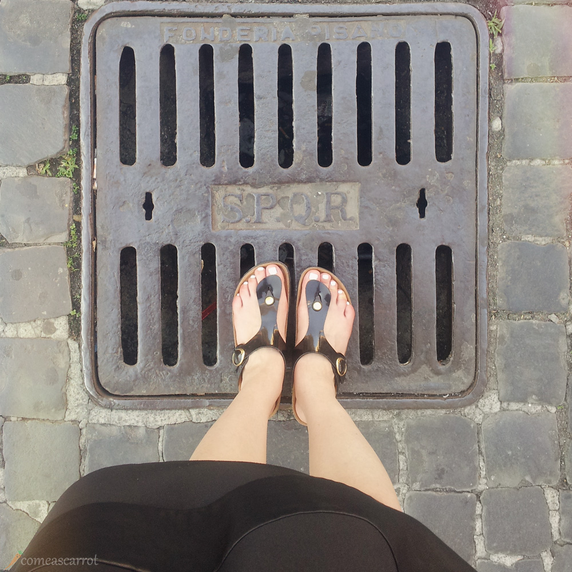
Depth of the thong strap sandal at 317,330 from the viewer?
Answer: around 98.4 centimeters
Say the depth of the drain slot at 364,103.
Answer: around 102.0 centimeters
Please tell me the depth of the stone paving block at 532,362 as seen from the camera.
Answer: around 96.9 centimeters
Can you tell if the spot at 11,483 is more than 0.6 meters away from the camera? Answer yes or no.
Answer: yes
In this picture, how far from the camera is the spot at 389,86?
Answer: around 96.2 centimeters
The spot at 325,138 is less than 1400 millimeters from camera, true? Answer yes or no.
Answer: yes
